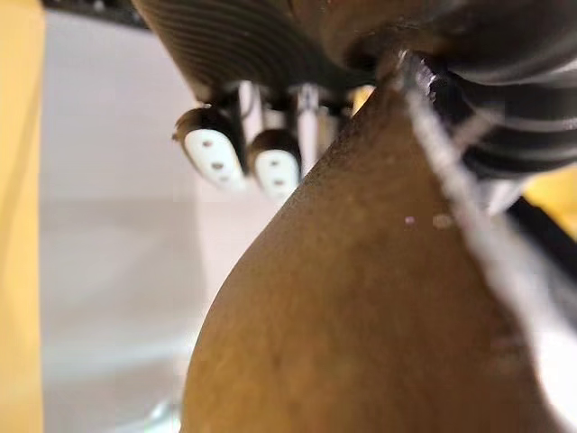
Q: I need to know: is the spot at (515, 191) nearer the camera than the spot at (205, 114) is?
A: yes
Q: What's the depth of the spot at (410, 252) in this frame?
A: That's 3.6 cm.
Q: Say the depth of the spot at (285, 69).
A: Estimated at 8.2 cm.
